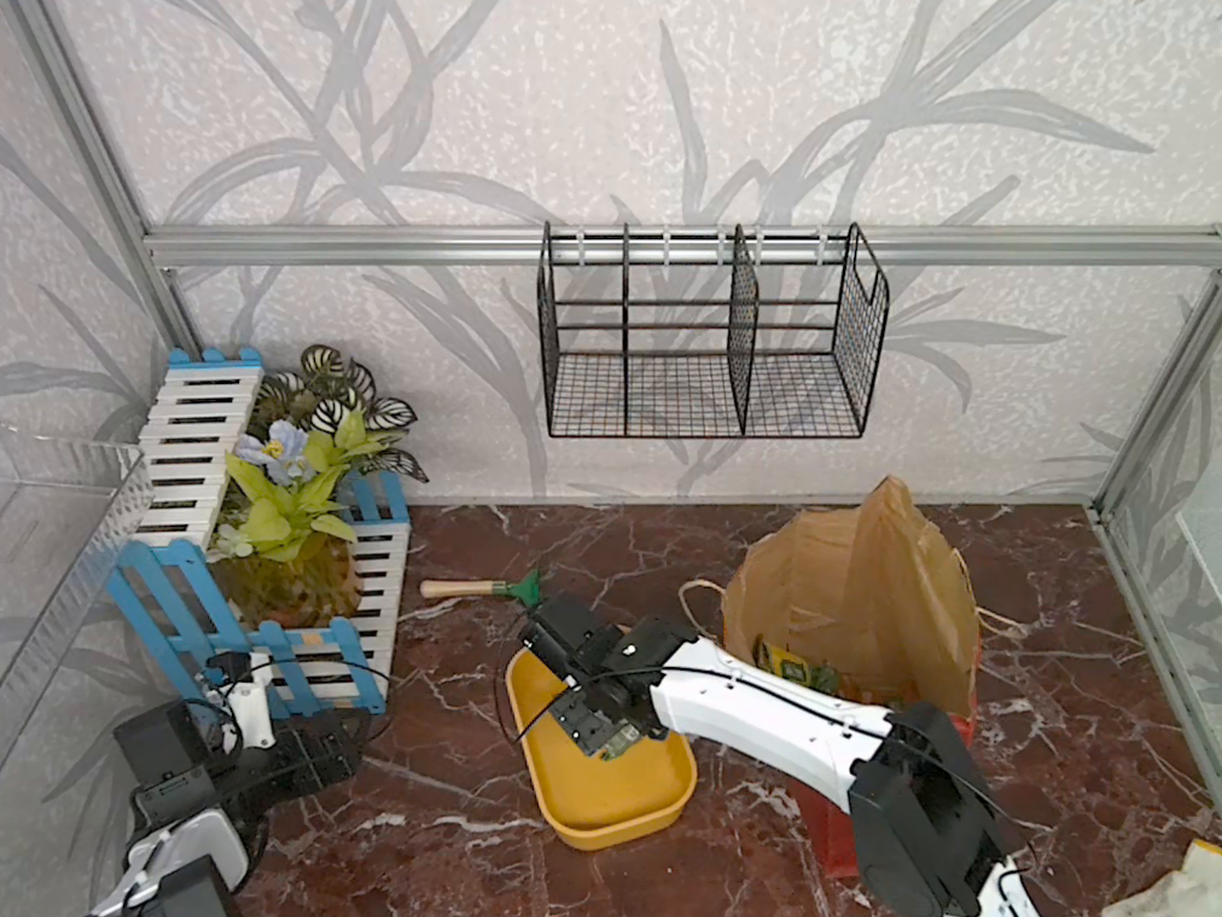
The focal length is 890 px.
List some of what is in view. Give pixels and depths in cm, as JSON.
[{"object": "small green rake", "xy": [530, 591], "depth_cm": 116.1}, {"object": "potted artificial plant", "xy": [292, 552], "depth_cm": 92.3}, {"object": "black wire basket", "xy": [640, 332], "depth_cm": 107.5}]
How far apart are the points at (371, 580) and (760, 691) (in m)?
0.660
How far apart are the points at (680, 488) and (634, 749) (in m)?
0.429
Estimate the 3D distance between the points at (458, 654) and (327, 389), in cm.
33.9
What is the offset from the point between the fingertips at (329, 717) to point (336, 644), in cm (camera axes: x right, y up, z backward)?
0.0, 7.2, -2.1
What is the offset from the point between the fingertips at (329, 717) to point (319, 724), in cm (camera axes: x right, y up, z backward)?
2.3, 0.7, 9.0
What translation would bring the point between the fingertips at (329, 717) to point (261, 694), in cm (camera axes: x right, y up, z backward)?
-3.0, 3.5, 9.0
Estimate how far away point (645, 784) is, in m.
0.959
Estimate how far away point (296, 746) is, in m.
0.800
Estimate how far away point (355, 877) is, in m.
0.906
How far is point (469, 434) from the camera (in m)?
1.188
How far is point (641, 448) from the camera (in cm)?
121.4
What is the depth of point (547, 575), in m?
1.161
